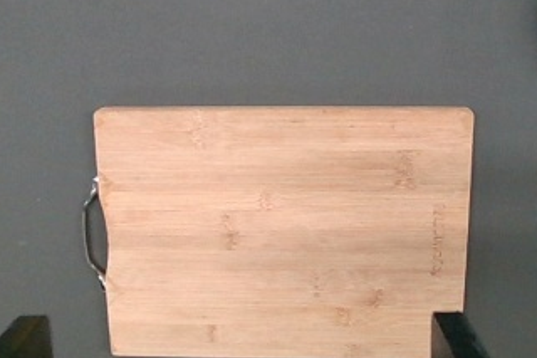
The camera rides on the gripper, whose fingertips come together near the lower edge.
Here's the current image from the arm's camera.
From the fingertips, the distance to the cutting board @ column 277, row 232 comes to 42.2 centimeters.
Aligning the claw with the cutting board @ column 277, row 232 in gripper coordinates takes 0.3 centimeters to the right and 8.4 centimeters down.
